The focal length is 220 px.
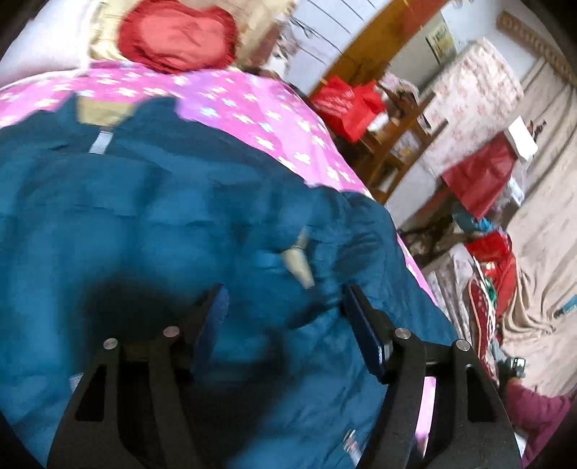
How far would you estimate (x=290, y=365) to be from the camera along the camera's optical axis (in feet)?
0.524

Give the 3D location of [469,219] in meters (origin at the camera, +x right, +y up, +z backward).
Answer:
(1.216, 0.111, -1.100)

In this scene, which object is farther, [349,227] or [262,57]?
[262,57]

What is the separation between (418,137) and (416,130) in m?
0.086

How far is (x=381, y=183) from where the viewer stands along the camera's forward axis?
129.0 cm

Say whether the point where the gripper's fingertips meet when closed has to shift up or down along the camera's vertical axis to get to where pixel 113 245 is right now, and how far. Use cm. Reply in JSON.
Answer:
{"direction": "up", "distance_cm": 2.8}

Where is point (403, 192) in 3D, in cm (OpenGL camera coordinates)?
(83.9, 31.5, -140.9)

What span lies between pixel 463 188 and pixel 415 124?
608mm

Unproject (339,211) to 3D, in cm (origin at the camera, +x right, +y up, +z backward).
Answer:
(6.9, 3.2, -27.7)

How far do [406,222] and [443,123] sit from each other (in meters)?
0.850

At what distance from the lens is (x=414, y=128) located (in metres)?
0.922

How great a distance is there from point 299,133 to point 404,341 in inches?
21.08

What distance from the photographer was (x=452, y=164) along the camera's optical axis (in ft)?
3.889

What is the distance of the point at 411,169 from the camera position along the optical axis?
1.294m

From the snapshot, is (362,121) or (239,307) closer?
(239,307)

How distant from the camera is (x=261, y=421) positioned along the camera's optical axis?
115 millimetres

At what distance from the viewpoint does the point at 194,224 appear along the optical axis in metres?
0.192

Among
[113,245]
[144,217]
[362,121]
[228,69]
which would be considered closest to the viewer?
[113,245]

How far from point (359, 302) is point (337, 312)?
0.127m

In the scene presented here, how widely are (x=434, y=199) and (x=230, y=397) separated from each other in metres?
1.737

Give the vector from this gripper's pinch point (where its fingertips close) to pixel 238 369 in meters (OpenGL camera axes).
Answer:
(-0.033, -0.060, -0.006)

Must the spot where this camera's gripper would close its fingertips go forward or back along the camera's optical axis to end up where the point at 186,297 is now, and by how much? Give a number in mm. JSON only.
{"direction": "forward", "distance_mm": 20}

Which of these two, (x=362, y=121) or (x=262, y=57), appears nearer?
(x=262, y=57)

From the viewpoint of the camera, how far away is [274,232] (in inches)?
9.19

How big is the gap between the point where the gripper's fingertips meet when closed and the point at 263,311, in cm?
6.1

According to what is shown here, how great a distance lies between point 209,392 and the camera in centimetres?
11.4

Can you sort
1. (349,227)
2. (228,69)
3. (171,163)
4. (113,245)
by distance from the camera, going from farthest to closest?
(228,69) > (349,227) > (171,163) > (113,245)
